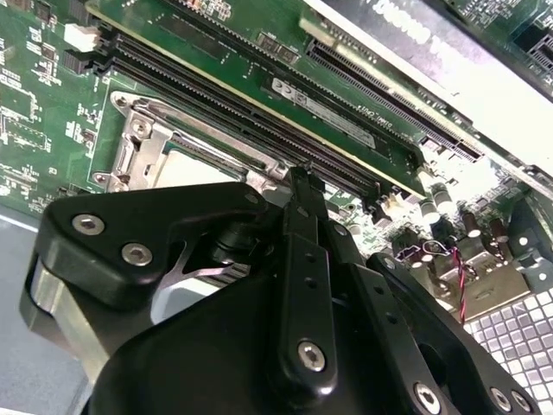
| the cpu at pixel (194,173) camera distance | 6.8 inches |
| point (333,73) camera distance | 5.4 inches |
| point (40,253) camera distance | 2.8 inches |
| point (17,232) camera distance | 8.4 inches |
